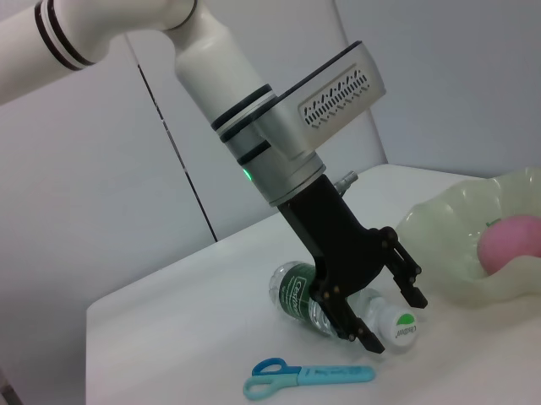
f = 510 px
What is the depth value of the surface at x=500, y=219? It's 490 millimetres away.
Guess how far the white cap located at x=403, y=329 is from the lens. 427 millimetres or so.
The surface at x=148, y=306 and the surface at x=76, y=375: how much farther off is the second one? Just about 132 millimetres.
